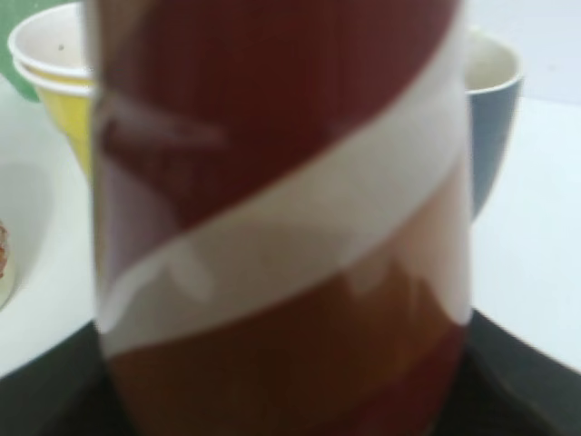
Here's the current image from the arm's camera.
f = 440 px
Input: Please tell me the depth of the spot at x=2, y=211 as seen from the camera. Answer in a sentence.
Output: That's 213 millimeters.
Input: Please tell me the depth of the spot at x=33, y=372 as seen from the camera. Answer in a sentence.
Output: That's 71 millimeters.
Input: Please tell me the depth of the spot at x=565, y=347 as seen from the camera. Answer in a sentence.
Output: That's 176 millimeters.
Input: Please tell me the depth of the spot at x=523, y=29 as seen from the camera. Answer in a sentence.
Output: That's 299 millimeters.
Input: Please tell me the depth of the spot at x=29, y=264 as seen from the camera. Answer in a sentence.
Output: That's 190 millimeters.
Input: Please tell me the depth of the spot at x=504, y=311 as seen from the camera. Answer in a sentence.
Output: That's 187 millimeters.
